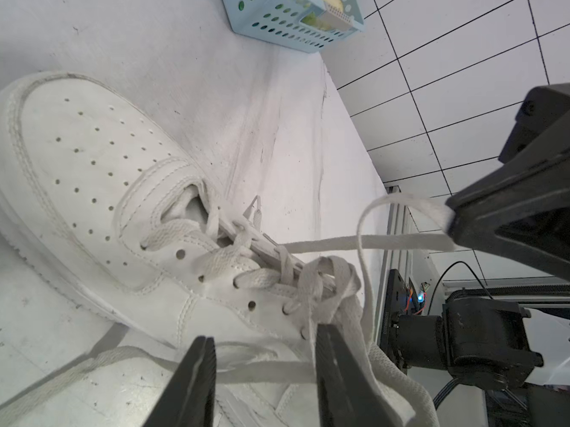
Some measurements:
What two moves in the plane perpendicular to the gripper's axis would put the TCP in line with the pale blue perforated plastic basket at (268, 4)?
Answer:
It's 1.7 centimetres to the right and 10.6 centimetres up in the gripper's frame.
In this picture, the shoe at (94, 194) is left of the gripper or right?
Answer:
Left, as far as I can tell.
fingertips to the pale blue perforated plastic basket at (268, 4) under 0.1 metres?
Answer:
No.
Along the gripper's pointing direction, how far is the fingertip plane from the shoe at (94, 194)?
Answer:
3.9 centimetres along the approach axis.
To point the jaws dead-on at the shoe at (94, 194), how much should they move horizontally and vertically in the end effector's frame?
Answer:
In the tool frame, pointing the fingers straight at the shoe at (94, 194) calls for a shift of 6.3 centimetres to the left and 3.2 centimetres up.
